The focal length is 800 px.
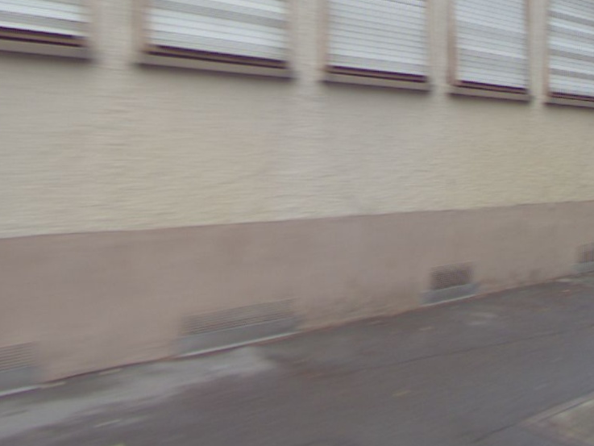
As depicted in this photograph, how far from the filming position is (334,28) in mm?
5368

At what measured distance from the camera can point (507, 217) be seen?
23.1 feet

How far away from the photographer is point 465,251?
6.66 m

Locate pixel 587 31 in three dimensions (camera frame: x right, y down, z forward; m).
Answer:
(2.80, -1.78, 7.78)

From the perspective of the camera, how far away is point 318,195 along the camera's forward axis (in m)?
5.45

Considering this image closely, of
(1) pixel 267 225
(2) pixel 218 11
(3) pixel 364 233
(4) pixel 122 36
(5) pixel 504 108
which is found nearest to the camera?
(4) pixel 122 36

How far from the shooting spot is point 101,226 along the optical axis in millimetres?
4331

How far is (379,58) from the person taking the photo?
568 centimetres

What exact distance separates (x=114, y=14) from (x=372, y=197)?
239cm

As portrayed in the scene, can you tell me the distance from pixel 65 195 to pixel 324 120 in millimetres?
1960

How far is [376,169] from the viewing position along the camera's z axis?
582 centimetres

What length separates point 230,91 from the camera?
4.83 meters

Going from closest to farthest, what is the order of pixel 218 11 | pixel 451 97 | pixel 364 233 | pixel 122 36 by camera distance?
pixel 122 36 → pixel 218 11 → pixel 364 233 → pixel 451 97

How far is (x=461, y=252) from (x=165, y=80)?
3.15 metres

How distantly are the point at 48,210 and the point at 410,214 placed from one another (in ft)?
9.72

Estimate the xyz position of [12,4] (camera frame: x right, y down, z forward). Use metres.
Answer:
(-1.41, -1.04, 3.79)

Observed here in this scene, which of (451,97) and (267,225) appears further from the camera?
(451,97)

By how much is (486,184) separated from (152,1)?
3544mm

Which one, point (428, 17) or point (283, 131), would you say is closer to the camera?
point (283, 131)

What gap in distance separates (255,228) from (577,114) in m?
4.10

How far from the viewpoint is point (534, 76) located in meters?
7.15

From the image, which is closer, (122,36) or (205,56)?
(122,36)

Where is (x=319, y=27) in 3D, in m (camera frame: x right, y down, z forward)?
(0.15, -1.25, 5.25)
